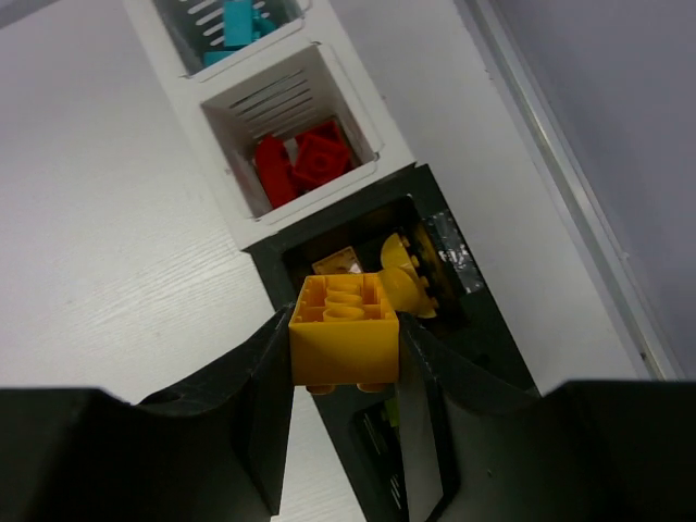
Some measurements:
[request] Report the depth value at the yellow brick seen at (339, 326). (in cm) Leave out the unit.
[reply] 12.6
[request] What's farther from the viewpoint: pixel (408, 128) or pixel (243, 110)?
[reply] pixel (408, 128)
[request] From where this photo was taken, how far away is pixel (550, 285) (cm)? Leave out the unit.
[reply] 33.7
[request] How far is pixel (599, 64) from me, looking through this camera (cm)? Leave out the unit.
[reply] 31.2
